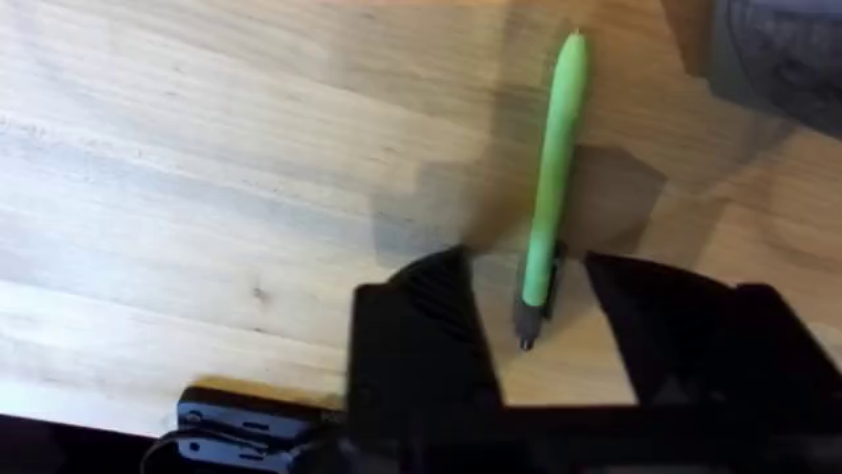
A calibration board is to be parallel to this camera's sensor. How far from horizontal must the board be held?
36 deg
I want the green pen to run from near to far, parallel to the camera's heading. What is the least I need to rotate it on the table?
5 deg
